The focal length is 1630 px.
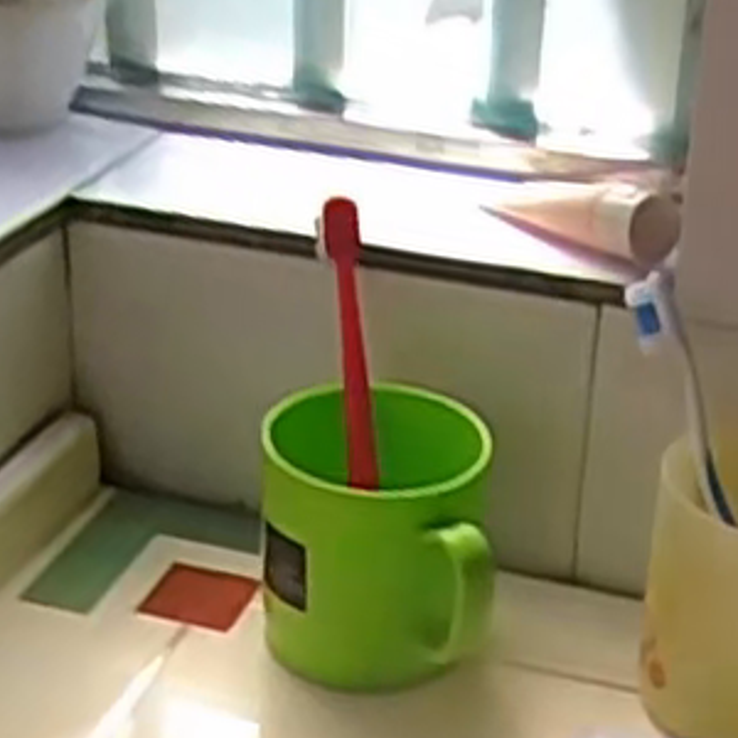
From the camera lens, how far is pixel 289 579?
23.56 inches

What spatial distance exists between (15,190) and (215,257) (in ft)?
0.424

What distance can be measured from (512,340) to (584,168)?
11.5cm

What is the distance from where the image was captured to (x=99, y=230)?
2.280ft

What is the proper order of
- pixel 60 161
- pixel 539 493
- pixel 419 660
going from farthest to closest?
pixel 60 161 → pixel 539 493 → pixel 419 660

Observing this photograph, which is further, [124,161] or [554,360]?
[124,161]

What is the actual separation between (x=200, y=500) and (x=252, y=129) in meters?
0.172

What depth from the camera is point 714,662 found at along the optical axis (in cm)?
56.8

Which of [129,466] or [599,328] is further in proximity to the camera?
[129,466]

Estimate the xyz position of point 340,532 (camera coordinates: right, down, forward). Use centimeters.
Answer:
(-1.0, 5.8, 58.2)

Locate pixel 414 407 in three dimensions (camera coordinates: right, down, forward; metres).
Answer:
(0.018, 0.015, 0.630)

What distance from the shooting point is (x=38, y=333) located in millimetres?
714

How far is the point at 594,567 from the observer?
688 mm

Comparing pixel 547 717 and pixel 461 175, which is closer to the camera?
pixel 547 717

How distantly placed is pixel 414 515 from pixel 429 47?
251 millimetres

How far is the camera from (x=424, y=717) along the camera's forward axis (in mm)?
631

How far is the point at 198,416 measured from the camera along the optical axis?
0.712 metres

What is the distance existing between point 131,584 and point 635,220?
248 millimetres

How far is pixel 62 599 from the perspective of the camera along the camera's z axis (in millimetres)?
664

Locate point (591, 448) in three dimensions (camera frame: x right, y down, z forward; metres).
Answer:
(0.092, 0.033, 0.668)

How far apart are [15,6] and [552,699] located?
36.4 cm

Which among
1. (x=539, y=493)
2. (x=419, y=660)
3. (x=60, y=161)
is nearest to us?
(x=419, y=660)

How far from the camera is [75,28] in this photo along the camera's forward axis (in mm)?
740
